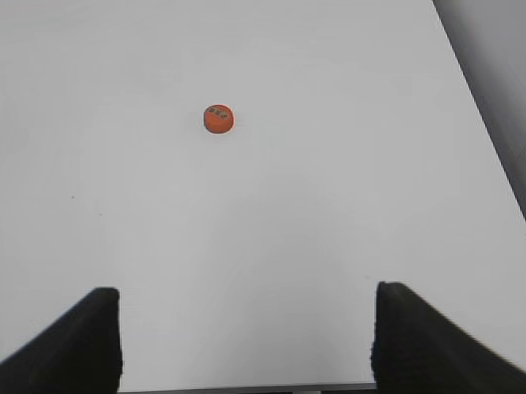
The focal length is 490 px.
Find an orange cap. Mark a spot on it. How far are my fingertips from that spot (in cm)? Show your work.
Where the fingertips would meet: at (250, 324), depth ≈ 12.1 cm
Orange cap: at (218, 115), depth ≈ 47.1 cm
Forward = object depth - fingertip depth = 47.1 - 12.1 = 35.0 cm
Right of the fingertips ≈ -3.4 cm
Down from the fingertips ≈ -12.8 cm
Straight-line distance = sqrt(forward^2 + right^2 + down^2) = sqrt(35.0^2 + (-3.4)^2 + (-12.8)^2) = 37.4 cm
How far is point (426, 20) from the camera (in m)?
0.598
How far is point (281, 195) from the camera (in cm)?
44.3
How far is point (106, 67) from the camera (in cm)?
52.5
